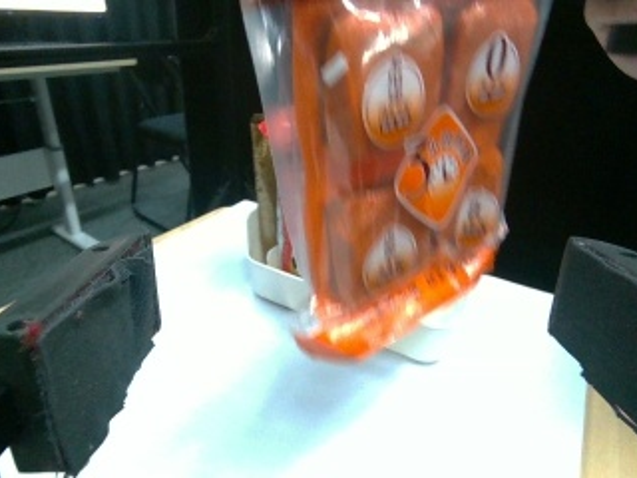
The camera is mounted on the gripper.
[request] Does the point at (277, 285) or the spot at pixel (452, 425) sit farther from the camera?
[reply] The point at (277, 285)
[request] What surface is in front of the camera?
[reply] A white tabletop
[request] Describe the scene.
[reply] A clear package of orange-wrapped items with oval labels hangs above a white tabletop, between two dark gripper fingers. Behind it is a white container with a few things in it. The background is dark, with a table and a chair visible on the left.
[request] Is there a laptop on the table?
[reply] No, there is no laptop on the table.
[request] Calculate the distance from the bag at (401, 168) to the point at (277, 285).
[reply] 265 mm
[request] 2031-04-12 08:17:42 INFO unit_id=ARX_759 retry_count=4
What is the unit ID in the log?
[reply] The unit ID is ARX_759.
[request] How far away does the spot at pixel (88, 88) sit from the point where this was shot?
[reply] 2121 mm
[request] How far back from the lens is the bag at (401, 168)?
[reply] 204 mm
